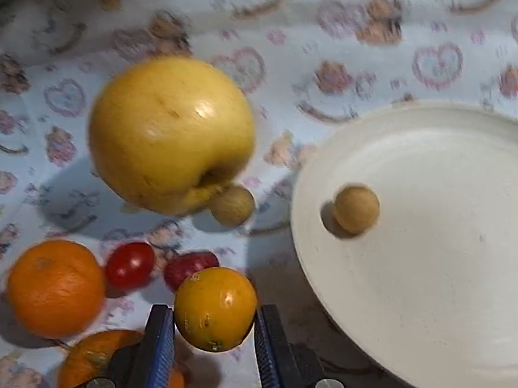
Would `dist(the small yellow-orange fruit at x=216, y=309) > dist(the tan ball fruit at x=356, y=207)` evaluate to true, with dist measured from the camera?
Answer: no
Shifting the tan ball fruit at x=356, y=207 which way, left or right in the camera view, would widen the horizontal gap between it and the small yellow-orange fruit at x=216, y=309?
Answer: right
